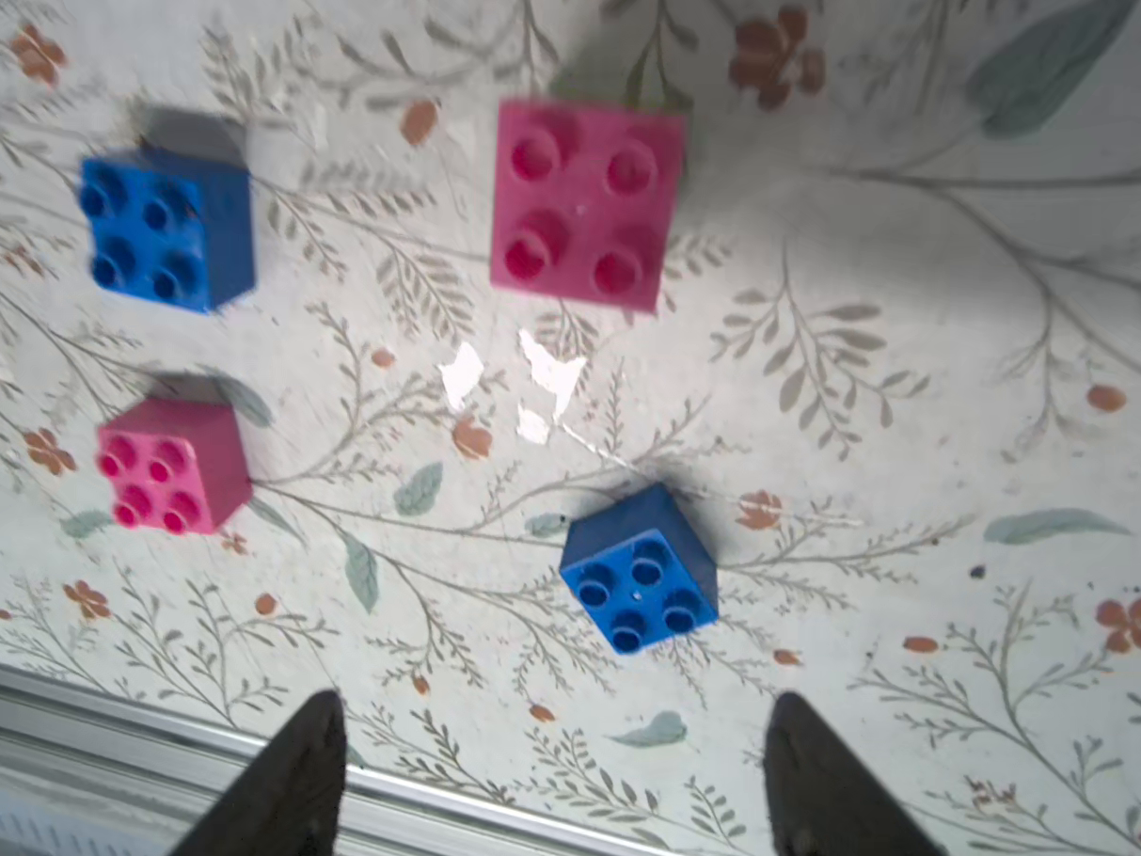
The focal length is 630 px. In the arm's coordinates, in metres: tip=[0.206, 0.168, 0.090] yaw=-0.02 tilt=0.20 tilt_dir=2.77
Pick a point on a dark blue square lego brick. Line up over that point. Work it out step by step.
Dark blue square lego brick: pixel (635, 568)
Spot straight below the gripper: (625, 440)
Gap right in the picture ≈ 0.005 m
Gap up in the picture ≈ -0.025 m
Picture right, in the arm's axes = (cos(yaw), sin(yaw)) = (cos(-0.02), sin(-0.02)) = (1.000, -0.020)
Picture up, in the arm's axes = (-sin(yaw), cos(yaw)) = (0.020, 1.000)
Move = gap right * picture right + gap up * picture up = 0.005 * (1.000, -0.020) + (-0.025) * (0.020, 1.000) = (0.005, -0.025) m
Goal = tip + move = (0.206, 0.168) + (0.005, -0.025) = (0.211, 0.143) m
Length of the move = sqrt(0.005^2 + (-0.025)^2) = 0.025 m
Lined up already (within 0.02 m)? 0.025 >= 0.02, so no
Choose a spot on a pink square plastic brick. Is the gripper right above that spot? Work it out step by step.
Pink square plastic brick: pixel (585, 164)
Spot straight below the gripper: (625, 440)
Gap right in the picture ≈ -0.005 m
Gap up in the picture ≈ 0.071 m
Picture right, in the arm's axes = (cos(yaw), sin(yaw)) = (cos(-0.02), sin(-0.02)) = (1.000, -0.020)
Picture up, in the arm's axes = (-sin(yaw), cos(yaw)) = (0.020, 1.000)
Move = gap right * picture right + gap up * picture up = -0.005 * (1.000, -0.020) + 0.071 * (0.020, 1.000) = (-0.004, 0.071) m
Goal = tip + move = (0.206, 0.168) + (-0.004, 0.071) = (0.202, 0.239) m
Length of the move = sqrt((-0.004)^2 + 0.071^2) = 0.071 m
Lined up (within 0.02 m)? 0.071 >= 0.02, so no
